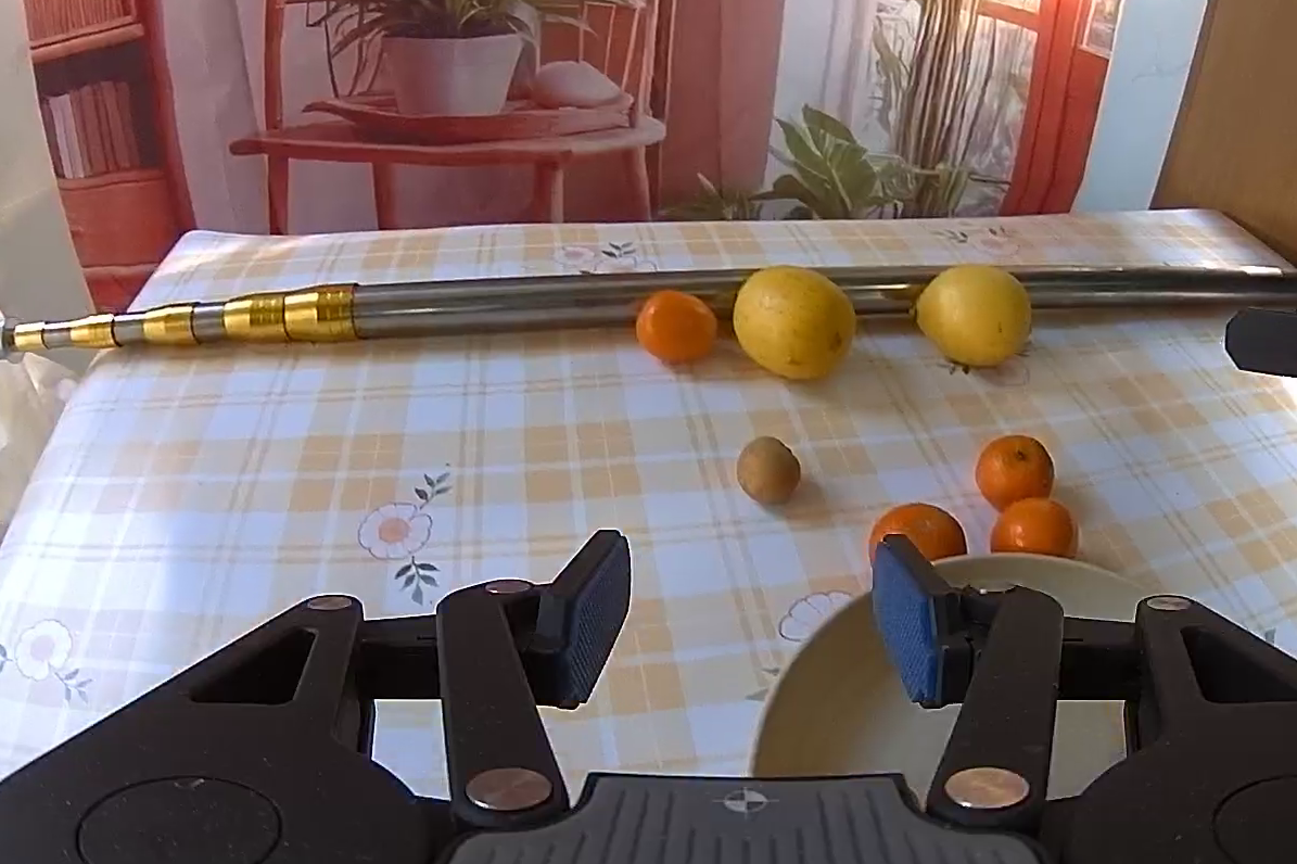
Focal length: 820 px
Measured in real life, the narrower of the small orange @ (674, 326) and the lemon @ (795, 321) is the small orange.
The position of the small orange @ (674, 326), relative to the lemon @ (795, 321) in the camera's left/right, up/down and forward/back directions, is 5.8 centimetres left, 0.1 centimetres down and 2.0 centimetres forward.
